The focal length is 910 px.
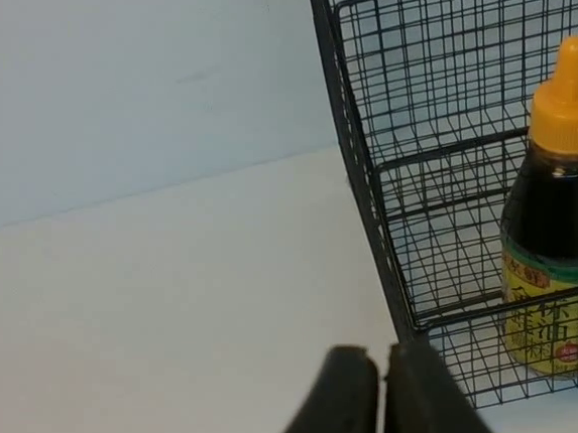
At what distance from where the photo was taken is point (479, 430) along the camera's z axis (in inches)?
3.58

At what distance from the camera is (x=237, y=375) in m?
0.540

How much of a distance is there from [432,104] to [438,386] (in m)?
0.566

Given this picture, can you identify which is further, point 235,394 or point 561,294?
point 235,394

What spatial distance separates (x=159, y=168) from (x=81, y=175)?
0.176 feet

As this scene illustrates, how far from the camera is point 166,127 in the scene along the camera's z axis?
0.635 metres

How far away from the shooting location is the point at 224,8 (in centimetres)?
58.0

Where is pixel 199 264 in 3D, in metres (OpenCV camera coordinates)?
(-0.059, 0.032, 0.611)

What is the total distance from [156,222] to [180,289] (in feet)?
0.234

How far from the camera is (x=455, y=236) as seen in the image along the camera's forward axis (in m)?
0.583

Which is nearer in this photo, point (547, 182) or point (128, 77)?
point (547, 182)

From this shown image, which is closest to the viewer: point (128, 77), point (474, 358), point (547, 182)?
point (547, 182)

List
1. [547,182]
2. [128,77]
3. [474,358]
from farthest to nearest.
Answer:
1. [128,77]
2. [474,358]
3. [547,182]

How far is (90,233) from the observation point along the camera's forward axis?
653 millimetres

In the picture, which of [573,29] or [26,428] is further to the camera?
[573,29]

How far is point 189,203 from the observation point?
2.156 feet

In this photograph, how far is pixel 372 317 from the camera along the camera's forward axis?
552 millimetres

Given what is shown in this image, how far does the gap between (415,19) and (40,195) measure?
28.8 cm

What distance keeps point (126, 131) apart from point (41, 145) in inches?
2.21

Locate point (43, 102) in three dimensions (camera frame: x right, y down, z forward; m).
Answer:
(-0.158, -0.075, 0.604)

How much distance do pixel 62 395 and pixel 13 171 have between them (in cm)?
16.9

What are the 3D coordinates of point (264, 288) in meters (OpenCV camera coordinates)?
(-0.015, 0.046, 0.585)

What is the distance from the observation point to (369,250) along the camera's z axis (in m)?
0.593
